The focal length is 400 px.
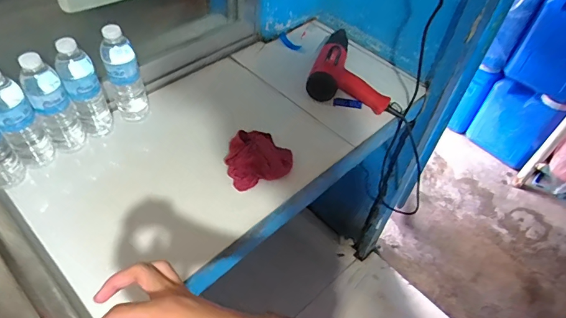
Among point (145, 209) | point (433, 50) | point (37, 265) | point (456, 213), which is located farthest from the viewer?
point (456, 213)

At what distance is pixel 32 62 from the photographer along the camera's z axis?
653 millimetres

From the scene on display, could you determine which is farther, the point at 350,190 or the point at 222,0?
the point at 350,190

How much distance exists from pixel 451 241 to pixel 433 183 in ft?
0.938

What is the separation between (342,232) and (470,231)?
567mm

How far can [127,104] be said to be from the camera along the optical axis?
835mm

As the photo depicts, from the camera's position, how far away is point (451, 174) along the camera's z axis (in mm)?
1901

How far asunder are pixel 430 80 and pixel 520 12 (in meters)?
0.826

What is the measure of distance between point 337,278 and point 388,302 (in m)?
0.194

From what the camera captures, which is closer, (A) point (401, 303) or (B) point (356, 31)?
(B) point (356, 31)

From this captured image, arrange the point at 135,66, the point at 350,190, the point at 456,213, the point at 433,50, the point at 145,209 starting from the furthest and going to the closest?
the point at 456,213
the point at 350,190
the point at 433,50
the point at 135,66
the point at 145,209

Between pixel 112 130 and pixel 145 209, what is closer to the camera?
pixel 145 209

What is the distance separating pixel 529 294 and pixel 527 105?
2.514 ft

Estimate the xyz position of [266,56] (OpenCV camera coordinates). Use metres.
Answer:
(-0.041, -0.256, 1.003)

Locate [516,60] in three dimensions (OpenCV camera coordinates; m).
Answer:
(0.949, -0.400, 1.631)

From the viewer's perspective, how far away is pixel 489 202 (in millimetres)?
1786

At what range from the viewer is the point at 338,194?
4.752 ft

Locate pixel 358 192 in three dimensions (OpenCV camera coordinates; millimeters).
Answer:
(259, 114, 1375)

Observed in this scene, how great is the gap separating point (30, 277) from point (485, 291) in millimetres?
1510

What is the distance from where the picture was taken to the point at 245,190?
0.751 meters

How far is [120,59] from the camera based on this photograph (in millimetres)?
880

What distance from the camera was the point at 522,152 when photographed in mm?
1804

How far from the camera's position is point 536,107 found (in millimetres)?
1603
